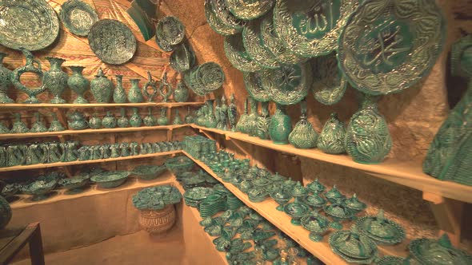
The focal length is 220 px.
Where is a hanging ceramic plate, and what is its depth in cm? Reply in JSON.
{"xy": [327, 80], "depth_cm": 87.8}
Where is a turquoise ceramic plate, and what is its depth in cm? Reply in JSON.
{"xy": [239, 54], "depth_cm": 124.5}
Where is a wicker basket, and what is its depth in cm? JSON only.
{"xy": [158, 219], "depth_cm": 178.8}
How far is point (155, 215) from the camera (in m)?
1.777
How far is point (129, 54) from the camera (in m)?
2.083
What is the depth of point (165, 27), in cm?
187.8
